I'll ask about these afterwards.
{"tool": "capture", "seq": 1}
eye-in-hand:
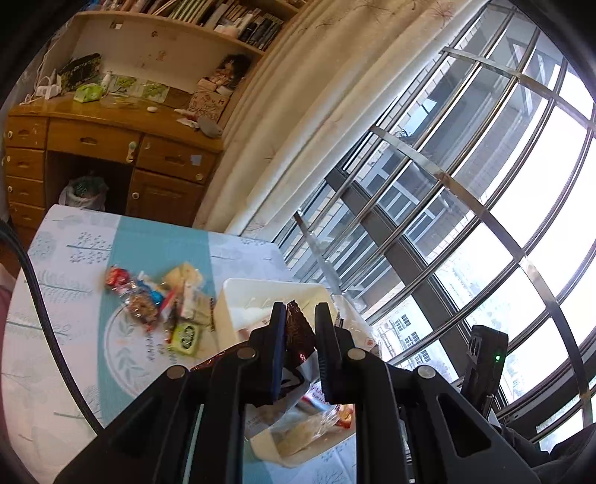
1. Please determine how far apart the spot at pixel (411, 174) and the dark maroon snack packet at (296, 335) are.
About 520 mm apart.
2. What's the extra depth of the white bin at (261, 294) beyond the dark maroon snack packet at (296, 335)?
Roughly 345 mm.
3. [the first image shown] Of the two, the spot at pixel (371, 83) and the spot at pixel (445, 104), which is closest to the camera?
That would be the spot at pixel (371, 83).
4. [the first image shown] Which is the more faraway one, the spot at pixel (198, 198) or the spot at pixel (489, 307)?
The spot at pixel (198, 198).
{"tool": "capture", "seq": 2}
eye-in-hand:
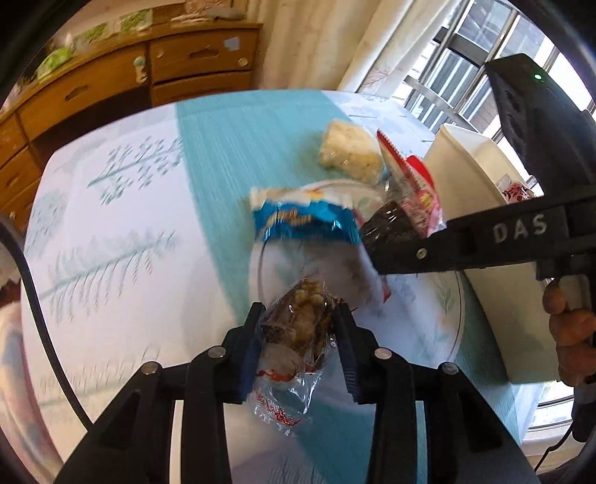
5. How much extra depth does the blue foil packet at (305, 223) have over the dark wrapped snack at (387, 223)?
That's about 21 mm.
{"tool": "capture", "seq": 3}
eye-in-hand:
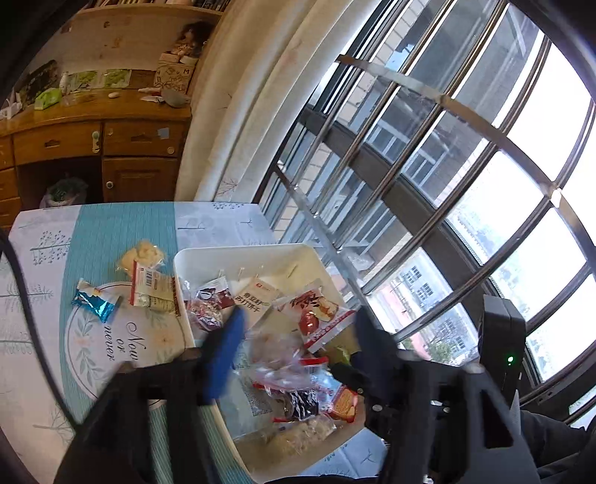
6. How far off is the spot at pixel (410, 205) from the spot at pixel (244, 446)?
Approximately 446 mm.
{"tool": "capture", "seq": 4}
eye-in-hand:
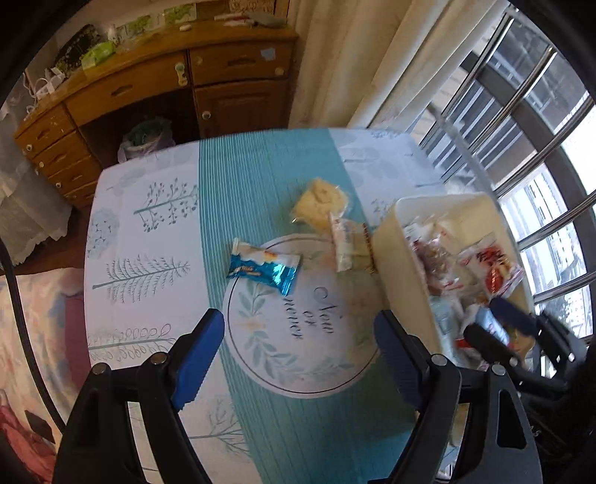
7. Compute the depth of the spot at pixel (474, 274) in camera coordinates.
Somewhere near 281 mm.
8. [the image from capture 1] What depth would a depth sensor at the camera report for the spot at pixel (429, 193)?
431 mm from the camera.
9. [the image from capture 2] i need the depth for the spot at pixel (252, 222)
About 170 mm from the camera.
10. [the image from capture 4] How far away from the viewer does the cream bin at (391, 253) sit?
Estimated at 256 mm.
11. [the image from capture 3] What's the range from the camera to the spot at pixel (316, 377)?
About 265 mm.
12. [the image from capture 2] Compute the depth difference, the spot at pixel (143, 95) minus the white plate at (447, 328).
303 mm.
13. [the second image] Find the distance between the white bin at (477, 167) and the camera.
Maybe 148 mm.
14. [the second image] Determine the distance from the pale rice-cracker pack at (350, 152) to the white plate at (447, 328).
My estimate is 183 mm.
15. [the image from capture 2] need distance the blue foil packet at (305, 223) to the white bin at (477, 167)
Close to 167 mm.
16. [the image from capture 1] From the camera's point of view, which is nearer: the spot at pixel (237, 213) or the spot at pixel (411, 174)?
The nearer one is the spot at pixel (411, 174).
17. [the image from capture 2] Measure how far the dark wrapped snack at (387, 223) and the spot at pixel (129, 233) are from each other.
183 mm or so.
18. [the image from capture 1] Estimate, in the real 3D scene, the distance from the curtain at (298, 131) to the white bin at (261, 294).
About 346 mm.
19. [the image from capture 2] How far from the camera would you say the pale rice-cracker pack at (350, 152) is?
It's about 192 mm away.
